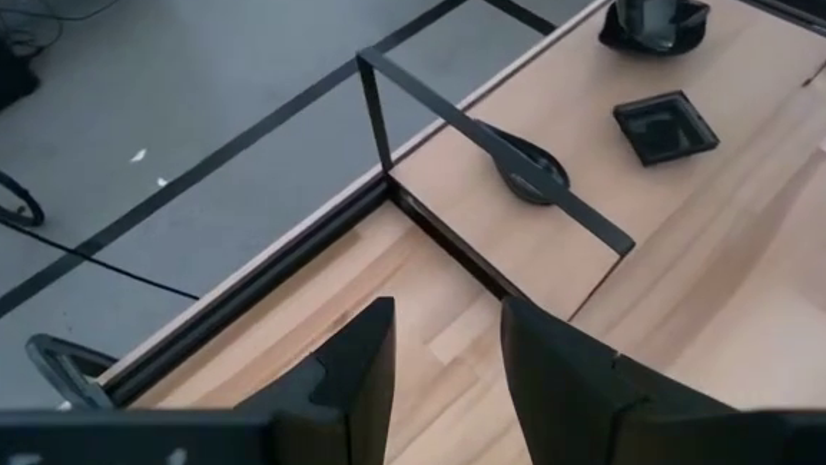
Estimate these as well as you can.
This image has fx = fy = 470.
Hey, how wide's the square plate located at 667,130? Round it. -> I'd put it at 6 cm.
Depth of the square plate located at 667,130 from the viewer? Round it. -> About 38 cm from the camera.
